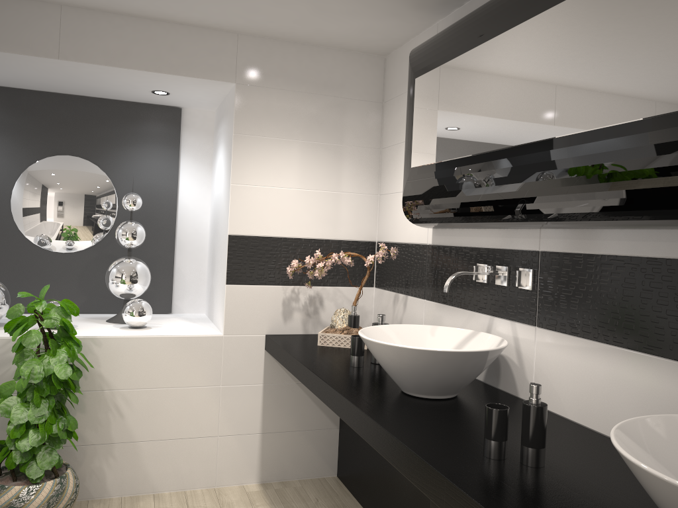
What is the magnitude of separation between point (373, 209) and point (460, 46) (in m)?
1.44

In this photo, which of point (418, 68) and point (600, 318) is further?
point (418, 68)

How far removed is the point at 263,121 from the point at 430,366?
6.09 feet

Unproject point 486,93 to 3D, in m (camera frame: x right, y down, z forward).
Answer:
(0.52, -0.49, 2.05)

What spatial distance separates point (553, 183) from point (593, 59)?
362mm

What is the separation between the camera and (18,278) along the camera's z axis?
364 cm

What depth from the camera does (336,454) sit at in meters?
3.48

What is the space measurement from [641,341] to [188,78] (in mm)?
2546

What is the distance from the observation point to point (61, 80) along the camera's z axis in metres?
3.38

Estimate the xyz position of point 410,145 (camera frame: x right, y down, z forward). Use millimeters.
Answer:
(319, -398, 2603)

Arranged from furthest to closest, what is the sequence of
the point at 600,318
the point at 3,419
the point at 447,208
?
the point at 3,419 > the point at 447,208 > the point at 600,318

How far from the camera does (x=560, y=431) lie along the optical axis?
5.99 feet

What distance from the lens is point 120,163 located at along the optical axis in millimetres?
3826

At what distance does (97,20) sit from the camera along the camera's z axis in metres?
3.01

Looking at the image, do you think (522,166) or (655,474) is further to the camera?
(522,166)

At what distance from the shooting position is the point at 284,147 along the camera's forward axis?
3353mm

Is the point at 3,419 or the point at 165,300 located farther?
the point at 165,300

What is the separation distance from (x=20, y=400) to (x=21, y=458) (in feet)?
0.82

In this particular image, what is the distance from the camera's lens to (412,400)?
210cm

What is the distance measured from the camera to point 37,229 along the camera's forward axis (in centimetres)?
364

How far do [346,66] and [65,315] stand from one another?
2.04 meters

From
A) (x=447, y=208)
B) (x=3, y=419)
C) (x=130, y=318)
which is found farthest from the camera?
(x=130, y=318)

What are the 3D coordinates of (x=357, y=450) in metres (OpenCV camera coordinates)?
(0.10, 1.18, 3.21)
